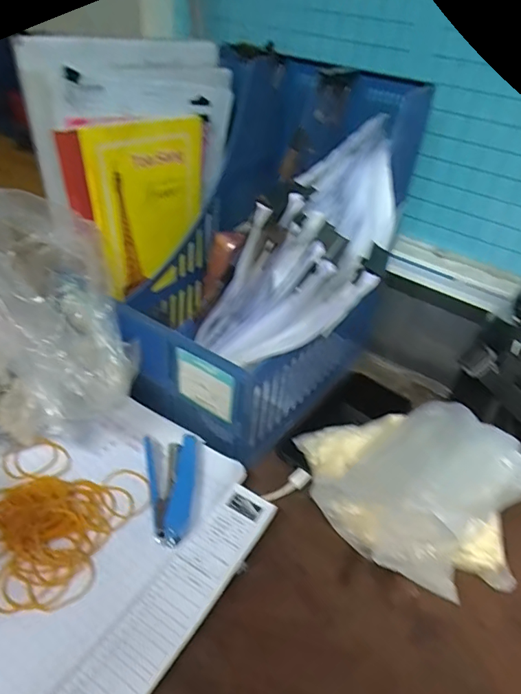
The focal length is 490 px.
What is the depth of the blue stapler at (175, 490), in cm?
40.1
